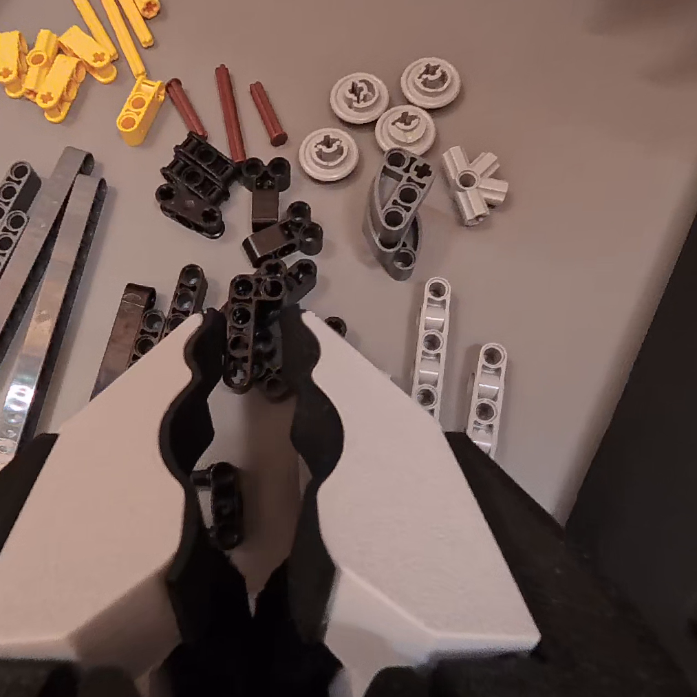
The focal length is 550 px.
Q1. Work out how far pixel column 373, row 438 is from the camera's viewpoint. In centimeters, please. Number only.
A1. 10

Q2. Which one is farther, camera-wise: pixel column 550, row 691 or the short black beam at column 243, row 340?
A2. short black beam at column 243, row 340

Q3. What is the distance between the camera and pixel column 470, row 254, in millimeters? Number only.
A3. 180

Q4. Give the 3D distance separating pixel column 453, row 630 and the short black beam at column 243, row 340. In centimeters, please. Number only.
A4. 10

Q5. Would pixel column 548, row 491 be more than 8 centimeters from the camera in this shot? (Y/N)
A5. Y

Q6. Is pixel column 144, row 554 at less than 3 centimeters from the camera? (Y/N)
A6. N

